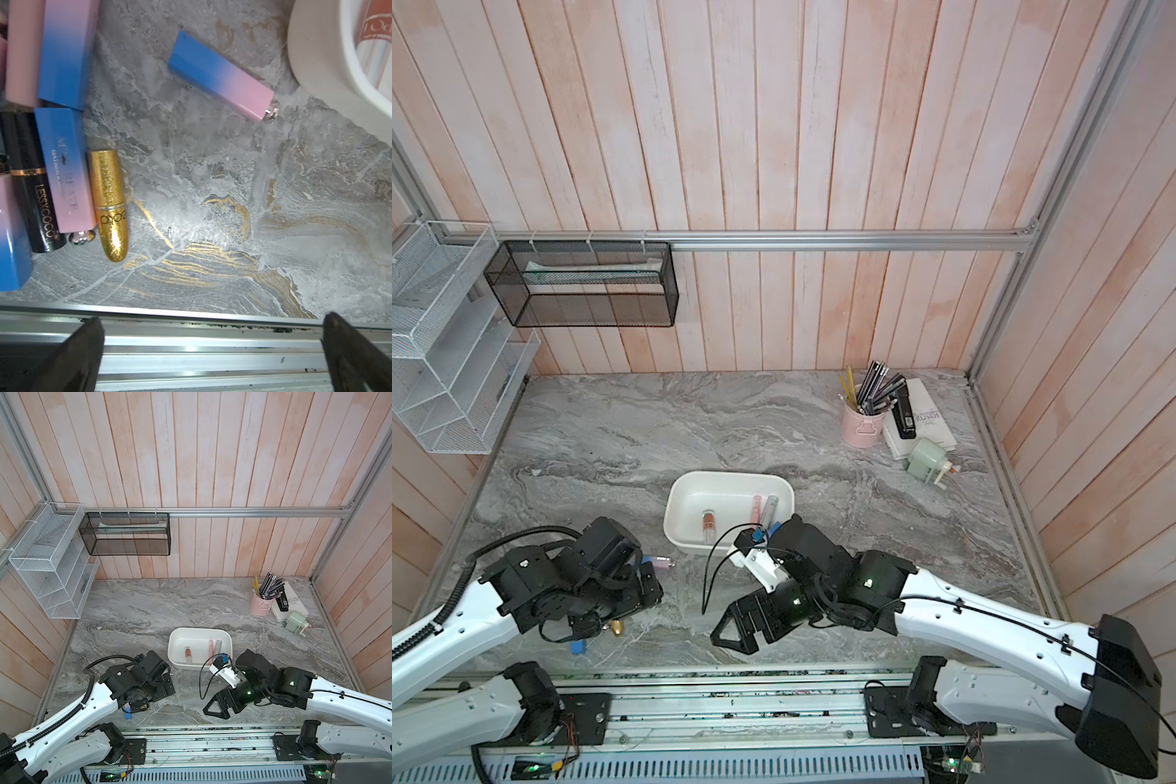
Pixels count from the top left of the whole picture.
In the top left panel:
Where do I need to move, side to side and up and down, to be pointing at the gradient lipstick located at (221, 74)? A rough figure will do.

Right 0 inches, up 4 inches.

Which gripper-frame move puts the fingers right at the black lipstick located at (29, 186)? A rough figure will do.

Left 4 inches, up 1 inch, forward 2 inches.

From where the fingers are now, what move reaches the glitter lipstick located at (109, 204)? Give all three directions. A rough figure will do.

Left 3 inches, up 1 inch, forward 2 inches.

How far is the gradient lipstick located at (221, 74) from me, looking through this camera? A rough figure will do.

Roughly 5 inches.

